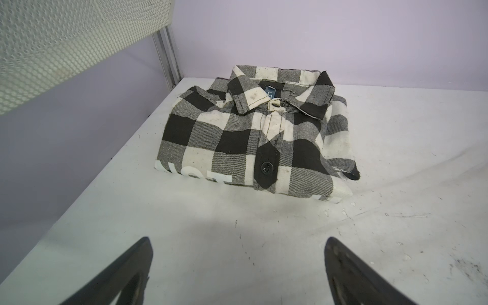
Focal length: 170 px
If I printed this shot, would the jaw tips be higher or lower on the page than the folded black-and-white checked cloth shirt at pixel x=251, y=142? lower
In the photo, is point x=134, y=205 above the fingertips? yes
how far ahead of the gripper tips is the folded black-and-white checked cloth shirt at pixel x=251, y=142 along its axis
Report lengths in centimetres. 12
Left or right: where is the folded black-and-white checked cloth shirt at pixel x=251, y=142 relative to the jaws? right
